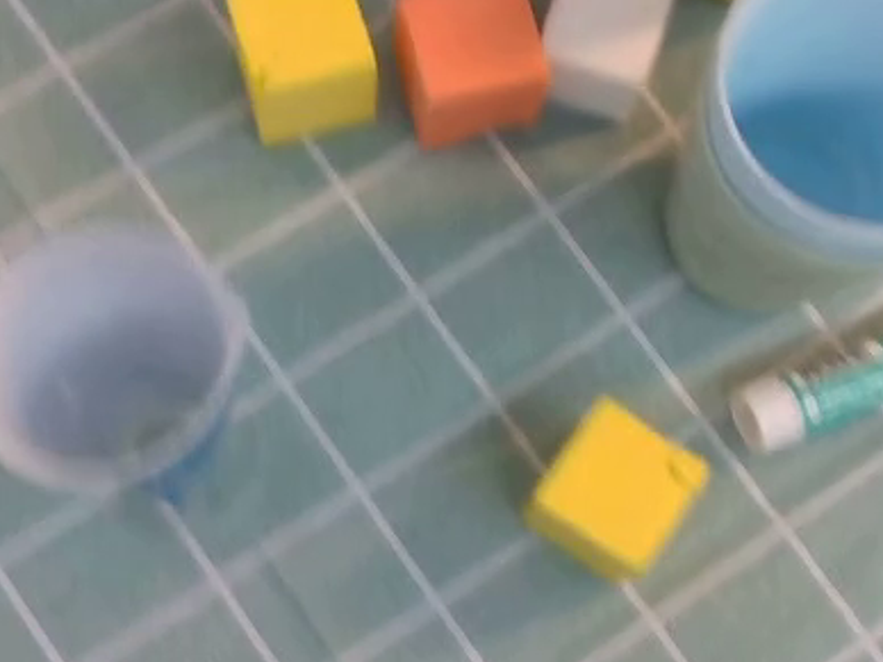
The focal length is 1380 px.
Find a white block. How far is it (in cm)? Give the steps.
Position in the image: (611, 30)
Opposite edges: (547, 22), (655, 56)
Size in the image = √((655 - 547)² + (56 - 22)²) = 113 px
Actual size ≈ 3.3 cm
Distance = focal length · actual size / size in the image = 1380 · 3.3 / 113 = 40.3 cm
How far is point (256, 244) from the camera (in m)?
0.41
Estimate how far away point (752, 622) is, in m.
0.40
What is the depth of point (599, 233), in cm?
41.9
